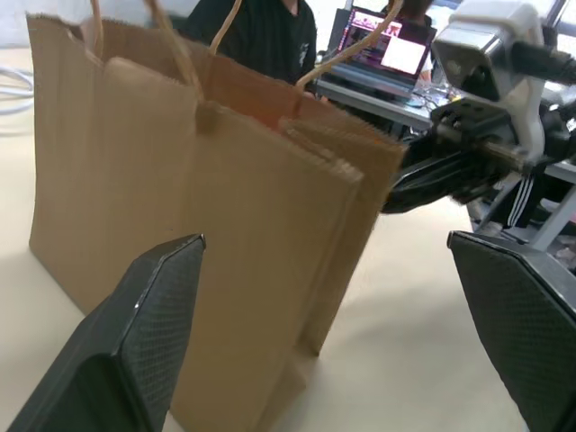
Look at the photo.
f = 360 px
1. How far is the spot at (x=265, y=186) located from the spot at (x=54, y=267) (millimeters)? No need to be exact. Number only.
202
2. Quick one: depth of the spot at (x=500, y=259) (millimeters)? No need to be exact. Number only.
77
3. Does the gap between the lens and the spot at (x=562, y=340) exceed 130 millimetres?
no
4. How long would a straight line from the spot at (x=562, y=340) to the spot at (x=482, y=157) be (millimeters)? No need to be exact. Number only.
182
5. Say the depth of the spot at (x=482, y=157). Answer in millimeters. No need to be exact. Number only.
217
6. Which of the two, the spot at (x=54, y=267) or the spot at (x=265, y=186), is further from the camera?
spot at (x=54, y=267)
